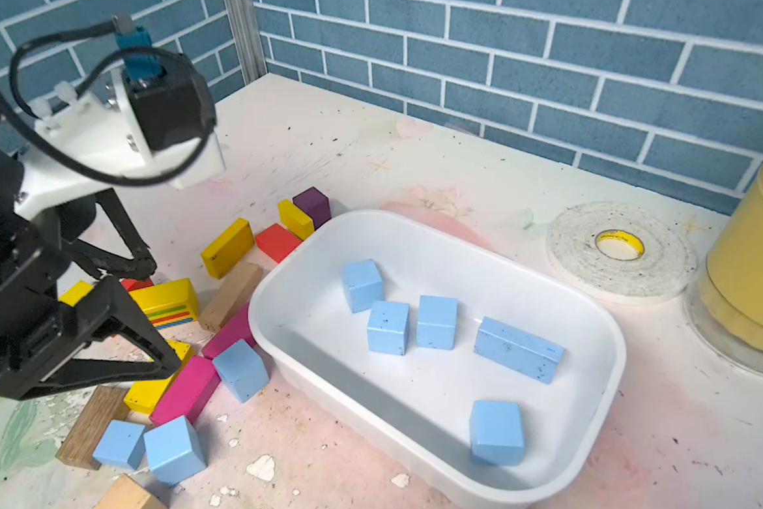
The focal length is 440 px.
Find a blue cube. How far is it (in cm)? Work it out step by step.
Position in the image: (496, 429)
Opposite edges: (470, 433), (524, 433)
Apparent span = 524 - 470 = 54 px
Actual span ≈ 3.4 cm
Depth = focal length * actual span / apparent span = 440 * 3.4 / 54 = 27.7 cm
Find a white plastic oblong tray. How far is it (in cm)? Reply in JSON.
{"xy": [405, 399], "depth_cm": 34.9}
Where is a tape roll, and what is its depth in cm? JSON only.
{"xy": [623, 256], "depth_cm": 41.6}
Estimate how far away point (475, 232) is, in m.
0.468
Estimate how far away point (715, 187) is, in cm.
45.0
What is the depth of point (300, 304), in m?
0.402
